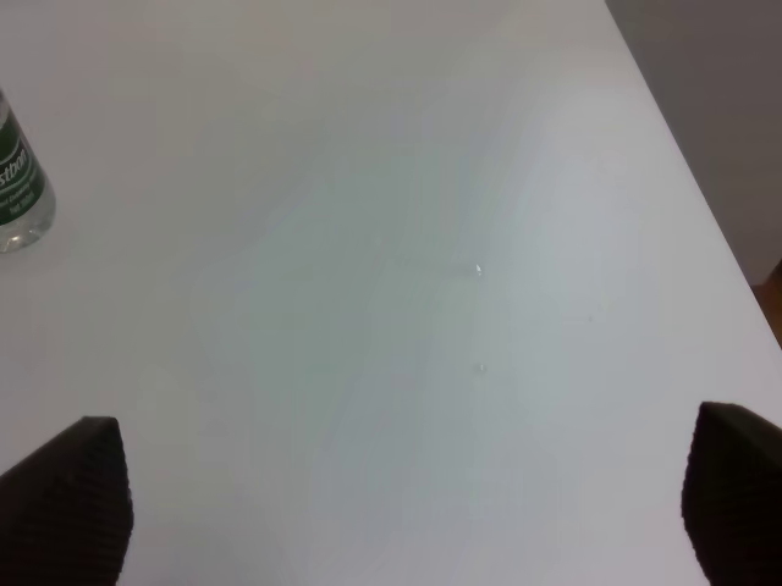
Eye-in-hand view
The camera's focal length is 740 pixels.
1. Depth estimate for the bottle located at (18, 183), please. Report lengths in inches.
That's 15.3 inches.
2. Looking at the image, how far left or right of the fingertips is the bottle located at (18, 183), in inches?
Best guess: 7.4 inches left.
